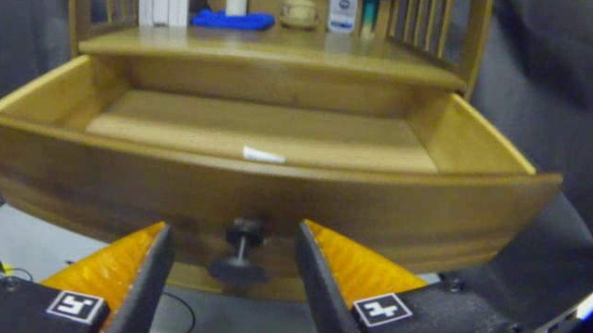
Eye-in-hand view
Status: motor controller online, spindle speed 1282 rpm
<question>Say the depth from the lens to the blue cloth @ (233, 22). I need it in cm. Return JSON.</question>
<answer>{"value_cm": 45.9}</answer>
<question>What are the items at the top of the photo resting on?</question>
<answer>They are resting on a brown wooden shelf.</answer>
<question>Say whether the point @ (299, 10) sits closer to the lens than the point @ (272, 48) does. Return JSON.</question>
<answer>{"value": false}</answer>
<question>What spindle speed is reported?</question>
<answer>1282 rpm</answer>
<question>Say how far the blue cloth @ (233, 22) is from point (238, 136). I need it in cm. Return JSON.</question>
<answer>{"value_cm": 25.3}</answer>
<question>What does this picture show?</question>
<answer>A gripper with orange fingers is in front of an open wooden drawer with a dark knob, below a shelf holding several small items.</answer>
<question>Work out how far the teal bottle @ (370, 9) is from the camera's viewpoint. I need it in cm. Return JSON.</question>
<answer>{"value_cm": 55.8}</answer>
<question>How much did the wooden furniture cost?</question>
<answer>Can't tell from the photo.</answer>
